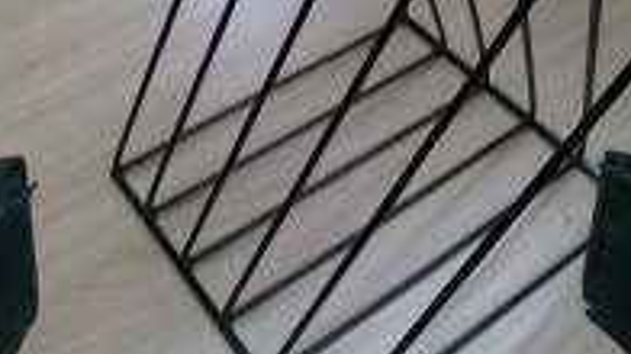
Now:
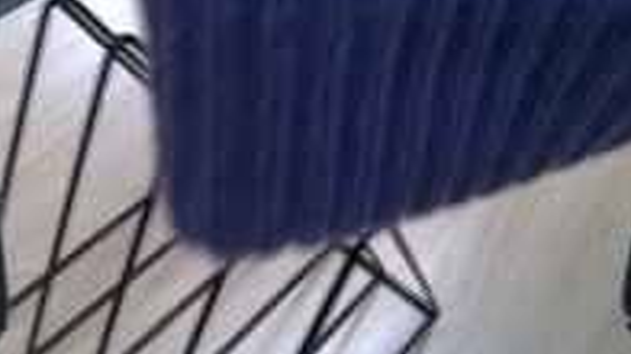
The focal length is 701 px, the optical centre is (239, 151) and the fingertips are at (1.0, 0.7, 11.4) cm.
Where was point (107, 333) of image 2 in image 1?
[319, 151]
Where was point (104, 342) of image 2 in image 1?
[314, 160]
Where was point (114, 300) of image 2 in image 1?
[332, 120]
